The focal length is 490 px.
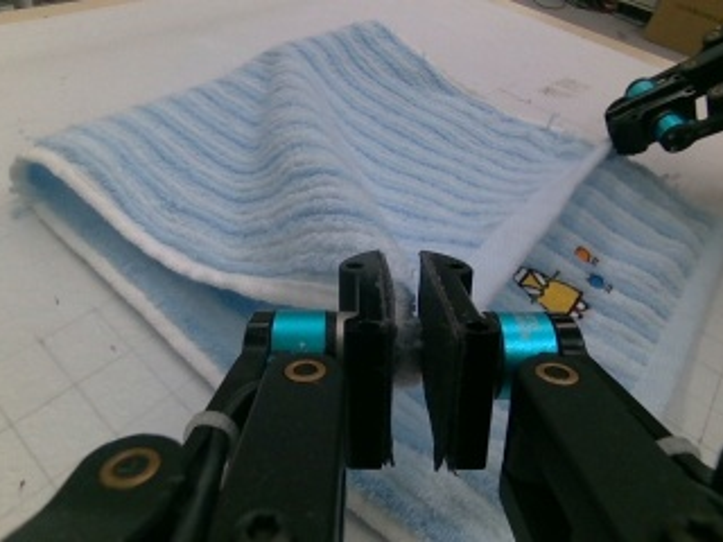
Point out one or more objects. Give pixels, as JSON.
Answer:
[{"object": "towel", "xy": [326, 145]}]

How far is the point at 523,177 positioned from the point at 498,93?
4.72 inches

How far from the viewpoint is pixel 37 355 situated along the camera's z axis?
16.0 cm

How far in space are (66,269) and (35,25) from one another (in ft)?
0.812

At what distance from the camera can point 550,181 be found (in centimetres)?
27.0

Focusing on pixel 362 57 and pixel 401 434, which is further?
pixel 362 57

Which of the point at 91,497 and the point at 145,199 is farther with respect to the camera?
the point at 145,199

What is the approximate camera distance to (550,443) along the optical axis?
6.1 centimetres

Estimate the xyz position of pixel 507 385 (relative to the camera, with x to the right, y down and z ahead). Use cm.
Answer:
(2.4, 1.9, 8.1)

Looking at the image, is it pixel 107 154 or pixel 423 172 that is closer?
pixel 107 154

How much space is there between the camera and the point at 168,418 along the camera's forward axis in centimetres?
15.2

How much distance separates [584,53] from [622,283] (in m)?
0.316

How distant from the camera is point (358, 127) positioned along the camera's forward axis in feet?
0.912

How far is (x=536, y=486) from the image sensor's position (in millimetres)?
71

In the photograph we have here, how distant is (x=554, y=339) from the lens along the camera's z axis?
8.1 cm

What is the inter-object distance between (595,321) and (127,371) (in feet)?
0.604

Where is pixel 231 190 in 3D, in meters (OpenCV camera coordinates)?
(-0.058, -0.035, 0.216)

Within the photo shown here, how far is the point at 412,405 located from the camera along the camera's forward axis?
165 millimetres
